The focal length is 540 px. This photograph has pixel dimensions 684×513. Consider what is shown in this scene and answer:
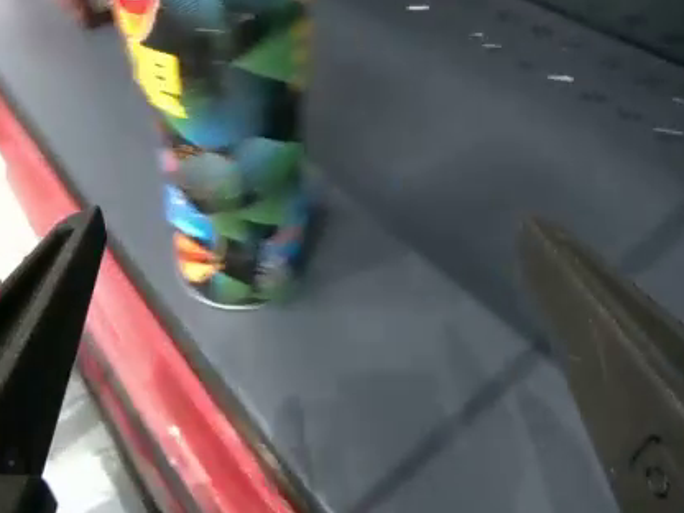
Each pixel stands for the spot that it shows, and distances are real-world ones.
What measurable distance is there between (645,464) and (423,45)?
15.10 inches

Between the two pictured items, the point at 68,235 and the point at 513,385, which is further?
the point at 513,385

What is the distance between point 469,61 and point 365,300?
0.223 m

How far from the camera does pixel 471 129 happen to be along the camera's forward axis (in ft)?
1.186

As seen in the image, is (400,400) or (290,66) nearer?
(290,66)

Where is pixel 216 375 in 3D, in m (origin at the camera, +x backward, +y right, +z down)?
(-0.242, -0.057, 0.054)

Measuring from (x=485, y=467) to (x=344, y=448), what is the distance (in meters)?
0.056

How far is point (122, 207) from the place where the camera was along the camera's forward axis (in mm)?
304

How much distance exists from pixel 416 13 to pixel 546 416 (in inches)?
12.75

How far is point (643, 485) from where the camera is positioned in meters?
0.088

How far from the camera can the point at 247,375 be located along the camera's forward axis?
0.791ft

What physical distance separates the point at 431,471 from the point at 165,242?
174 millimetres

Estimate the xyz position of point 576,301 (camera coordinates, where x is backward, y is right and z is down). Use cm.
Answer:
(-10.3, 4.2, 0.8)

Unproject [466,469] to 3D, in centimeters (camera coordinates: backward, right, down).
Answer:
(-22.3, 4.8, 8.4)

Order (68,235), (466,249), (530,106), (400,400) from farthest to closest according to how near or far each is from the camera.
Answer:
(530,106) > (466,249) > (400,400) > (68,235)

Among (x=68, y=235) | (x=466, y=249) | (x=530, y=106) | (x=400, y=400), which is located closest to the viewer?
(x=68, y=235)

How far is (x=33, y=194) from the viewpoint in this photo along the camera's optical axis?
1.083 ft

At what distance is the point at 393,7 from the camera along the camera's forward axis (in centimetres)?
44.2

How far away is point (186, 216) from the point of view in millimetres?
214

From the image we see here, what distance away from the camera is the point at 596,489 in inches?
8.79

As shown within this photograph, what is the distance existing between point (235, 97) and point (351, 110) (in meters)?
0.216

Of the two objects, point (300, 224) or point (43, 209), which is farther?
point (43, 209)

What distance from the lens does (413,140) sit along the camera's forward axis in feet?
1.160
